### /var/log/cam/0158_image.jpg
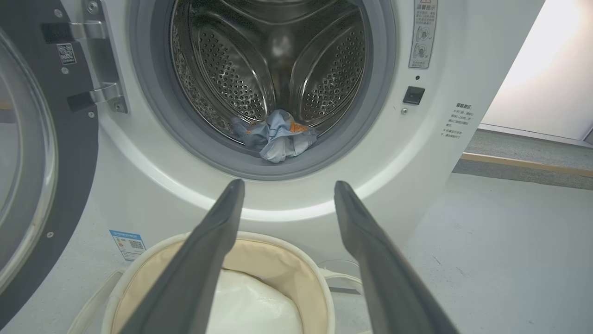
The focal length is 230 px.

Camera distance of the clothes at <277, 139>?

Roughly 37.2cm

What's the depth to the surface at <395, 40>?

Roughly 26.2cm

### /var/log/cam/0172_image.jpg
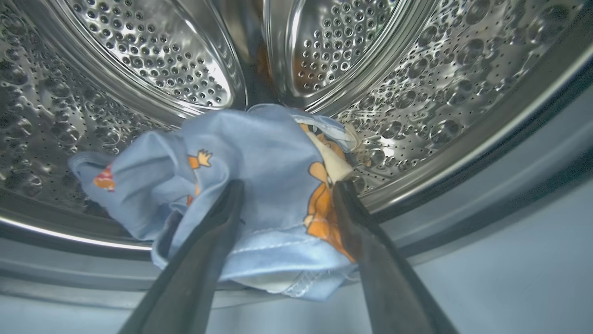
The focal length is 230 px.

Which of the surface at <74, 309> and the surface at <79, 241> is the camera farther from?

The surface at <79, 241>

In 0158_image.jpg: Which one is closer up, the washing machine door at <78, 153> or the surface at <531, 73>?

The washing machine door at <78, 153>

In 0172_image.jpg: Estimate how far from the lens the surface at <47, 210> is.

Roughly 14.7cm

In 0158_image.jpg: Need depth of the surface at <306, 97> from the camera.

Roughly 68.2cm

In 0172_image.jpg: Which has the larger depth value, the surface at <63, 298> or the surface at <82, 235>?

The surface at <82, 235>

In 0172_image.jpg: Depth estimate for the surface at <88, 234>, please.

Roughly 14.5cm

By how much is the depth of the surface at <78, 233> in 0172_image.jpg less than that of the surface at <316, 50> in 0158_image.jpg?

47.9cm

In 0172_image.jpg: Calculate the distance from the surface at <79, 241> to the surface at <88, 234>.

Roughly 0.7cm

